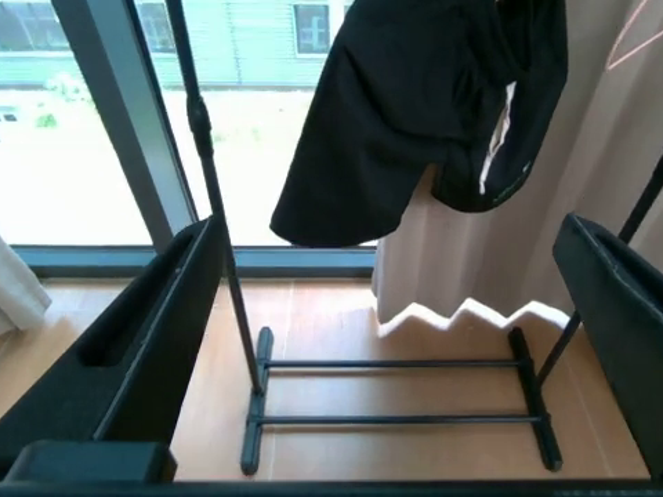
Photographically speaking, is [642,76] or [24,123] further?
[24,123]

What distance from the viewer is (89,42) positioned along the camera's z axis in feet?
3.060

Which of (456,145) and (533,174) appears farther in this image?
(533,174)

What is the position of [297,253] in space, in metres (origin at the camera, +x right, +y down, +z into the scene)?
(-0.112, 0.016, 1.608)

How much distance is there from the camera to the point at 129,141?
3.588ft

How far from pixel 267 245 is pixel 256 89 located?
1.932 ft

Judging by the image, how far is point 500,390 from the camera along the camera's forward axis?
1276mm

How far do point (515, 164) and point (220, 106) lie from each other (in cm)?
81.0

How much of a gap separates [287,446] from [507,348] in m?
0.716

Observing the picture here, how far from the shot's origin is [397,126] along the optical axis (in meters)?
0.535

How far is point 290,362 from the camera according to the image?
1.338 meters

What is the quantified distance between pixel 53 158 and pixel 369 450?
126.5cm

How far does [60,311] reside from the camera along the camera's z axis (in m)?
1.616

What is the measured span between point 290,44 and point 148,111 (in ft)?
1.276

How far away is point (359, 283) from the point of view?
156.9 cm

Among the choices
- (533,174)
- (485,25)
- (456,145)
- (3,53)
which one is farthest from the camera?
(3,53)

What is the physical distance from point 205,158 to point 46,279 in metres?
1.332

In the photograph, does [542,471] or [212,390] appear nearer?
[542,471]

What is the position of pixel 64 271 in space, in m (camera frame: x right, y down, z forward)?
(-0.950, 0.081, 1.683)

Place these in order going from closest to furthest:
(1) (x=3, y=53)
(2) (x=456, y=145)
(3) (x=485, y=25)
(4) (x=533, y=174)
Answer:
(3) (x=485, y=25), (2) (x=456, y=145), (4) (x=533, y=174), (1) (x=3, y=53)

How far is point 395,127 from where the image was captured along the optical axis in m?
0.540

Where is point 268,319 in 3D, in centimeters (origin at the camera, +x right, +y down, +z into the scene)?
(-19.5, 22.7, 146.8)

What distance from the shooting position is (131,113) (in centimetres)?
106.1
